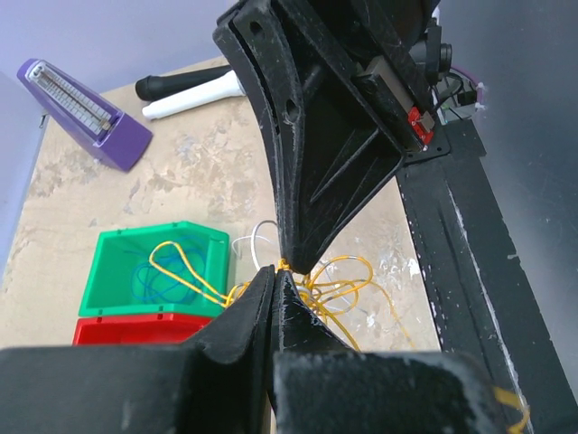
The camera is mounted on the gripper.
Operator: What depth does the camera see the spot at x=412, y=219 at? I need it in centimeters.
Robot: roughly 47.1 cm
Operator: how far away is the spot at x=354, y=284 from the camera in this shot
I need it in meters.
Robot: roughly 0.456 m
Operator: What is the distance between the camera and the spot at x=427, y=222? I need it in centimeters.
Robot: roughly 46.2 cm
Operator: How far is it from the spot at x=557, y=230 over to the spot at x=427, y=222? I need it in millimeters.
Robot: roughly 147 mm
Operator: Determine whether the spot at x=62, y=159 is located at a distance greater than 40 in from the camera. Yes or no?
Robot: no
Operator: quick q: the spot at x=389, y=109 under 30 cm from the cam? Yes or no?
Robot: yes
